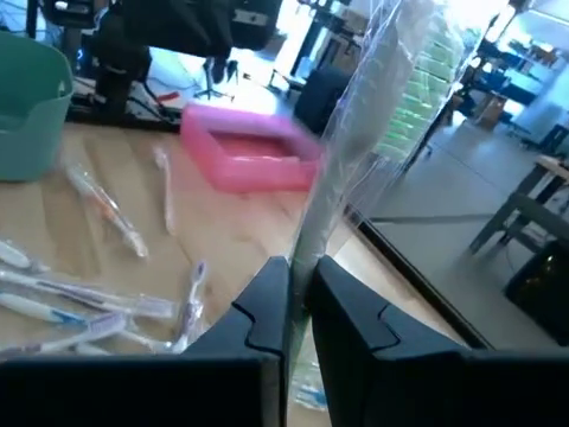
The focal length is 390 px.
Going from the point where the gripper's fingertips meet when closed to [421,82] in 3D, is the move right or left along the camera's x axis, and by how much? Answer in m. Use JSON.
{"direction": "right", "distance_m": 0.031}

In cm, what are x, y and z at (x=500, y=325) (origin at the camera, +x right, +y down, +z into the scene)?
(127.3, 65.9, 230.8)

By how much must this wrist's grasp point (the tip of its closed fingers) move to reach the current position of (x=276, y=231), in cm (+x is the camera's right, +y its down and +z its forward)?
(-1.9, 1.0, 47.9)

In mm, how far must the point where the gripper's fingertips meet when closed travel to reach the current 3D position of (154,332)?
295

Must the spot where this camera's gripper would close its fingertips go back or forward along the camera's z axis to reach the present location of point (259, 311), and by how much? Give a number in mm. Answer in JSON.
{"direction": "back", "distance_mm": 37}

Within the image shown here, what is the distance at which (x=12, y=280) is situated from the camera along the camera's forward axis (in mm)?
338

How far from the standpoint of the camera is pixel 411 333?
0.214ft

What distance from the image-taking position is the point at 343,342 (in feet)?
0.243

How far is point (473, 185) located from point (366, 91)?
474.7 centimetres

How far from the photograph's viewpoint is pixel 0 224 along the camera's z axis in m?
0.387

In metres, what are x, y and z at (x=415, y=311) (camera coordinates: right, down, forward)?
(0.190, 0.142, 0.569)

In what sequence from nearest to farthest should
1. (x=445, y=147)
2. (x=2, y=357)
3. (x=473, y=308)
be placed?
(x=2, y=357) → (x=473, y=308) → (x=445, y=147)

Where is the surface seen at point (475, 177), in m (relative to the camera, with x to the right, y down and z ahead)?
(2.249, -0.427, 4.599)

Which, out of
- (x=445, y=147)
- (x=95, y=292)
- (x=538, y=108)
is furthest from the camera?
(x=445, y=147)

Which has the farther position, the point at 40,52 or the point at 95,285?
the point at 40,52

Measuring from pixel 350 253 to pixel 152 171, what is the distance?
335mm

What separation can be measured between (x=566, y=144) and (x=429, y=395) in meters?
4.994

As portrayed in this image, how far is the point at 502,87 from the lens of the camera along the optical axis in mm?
4421

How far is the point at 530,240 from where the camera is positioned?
287.9 centimetres

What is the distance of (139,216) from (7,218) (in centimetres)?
14.1

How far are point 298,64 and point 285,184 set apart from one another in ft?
13.138

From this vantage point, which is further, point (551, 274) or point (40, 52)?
point (551, 274)

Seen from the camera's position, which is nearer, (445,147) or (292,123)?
(292,123)

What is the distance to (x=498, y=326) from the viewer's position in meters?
2.284

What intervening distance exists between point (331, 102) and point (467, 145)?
205.0 centimetres

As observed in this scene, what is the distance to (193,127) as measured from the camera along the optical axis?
2.119 ft

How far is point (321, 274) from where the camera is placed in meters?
0.092
